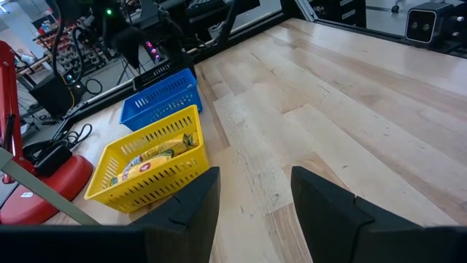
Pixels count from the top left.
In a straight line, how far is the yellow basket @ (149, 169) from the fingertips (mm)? ~195 millimeters
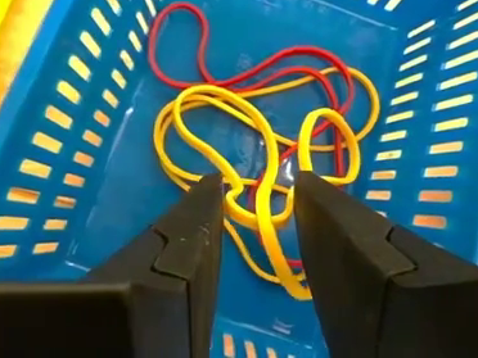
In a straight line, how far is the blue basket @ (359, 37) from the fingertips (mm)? ~85 millimeters
